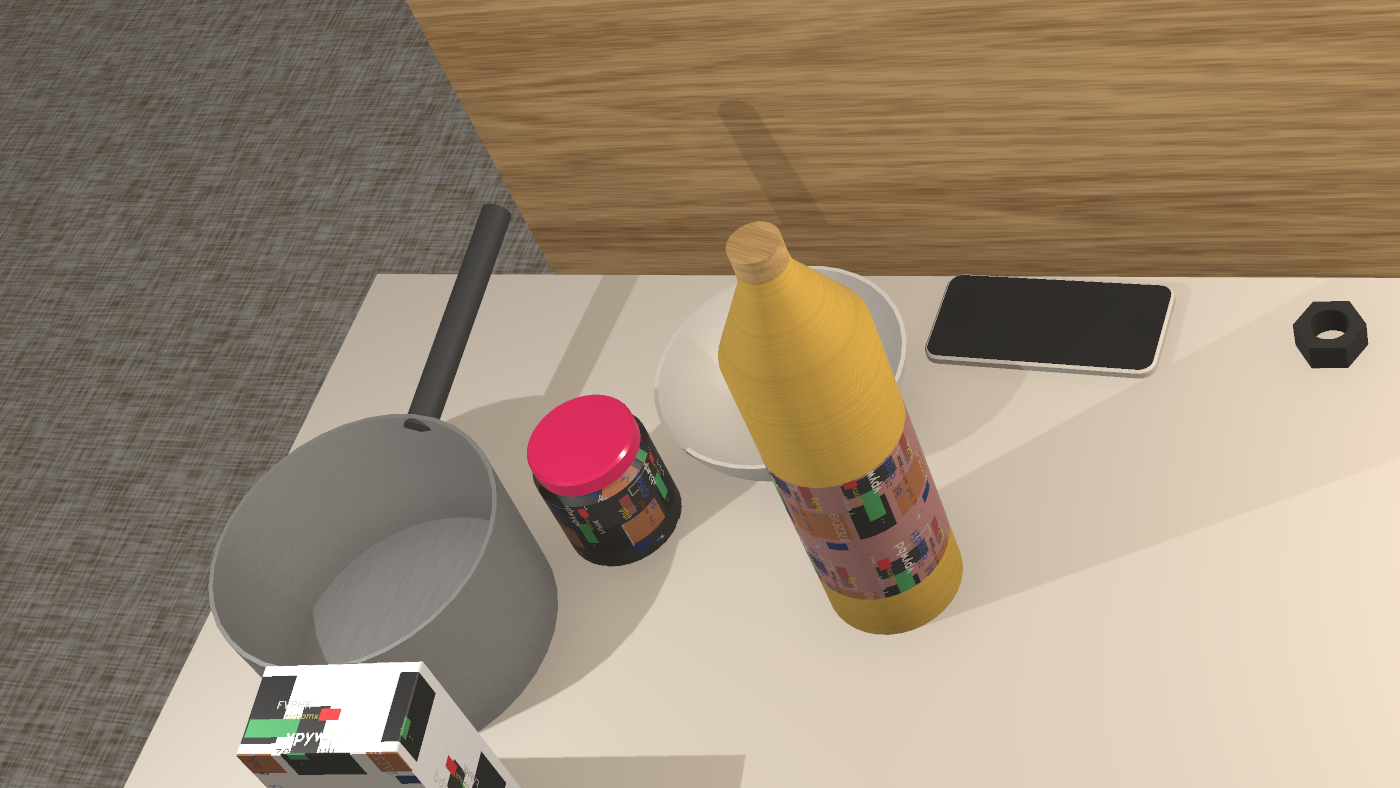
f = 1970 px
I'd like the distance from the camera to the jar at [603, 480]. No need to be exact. Looks like 125 cm.
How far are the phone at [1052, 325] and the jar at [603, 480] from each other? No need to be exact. That's roughly 32 cm.
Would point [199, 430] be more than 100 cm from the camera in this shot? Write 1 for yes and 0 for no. 1
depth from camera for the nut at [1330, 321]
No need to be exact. The nut at [1330, 321] sits about 125 cm away.
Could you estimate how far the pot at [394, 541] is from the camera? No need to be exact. It's 139 cm away.
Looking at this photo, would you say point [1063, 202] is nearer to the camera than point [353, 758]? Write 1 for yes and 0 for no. 0
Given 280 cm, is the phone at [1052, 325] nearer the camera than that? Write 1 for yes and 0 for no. 1
